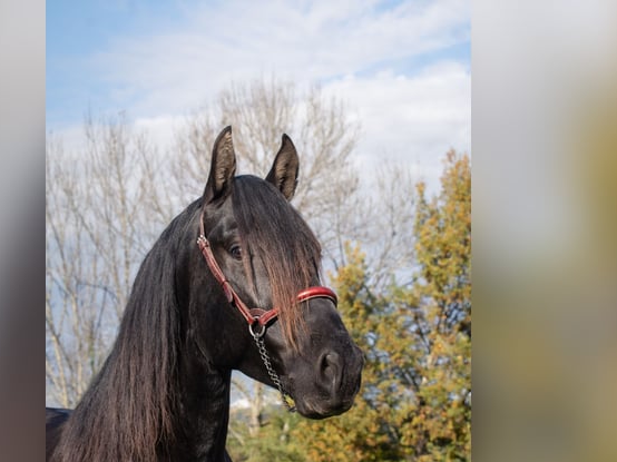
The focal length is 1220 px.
Find the distance between the metal chain lead and the camera. Give it in m.
=> 2.86 meters
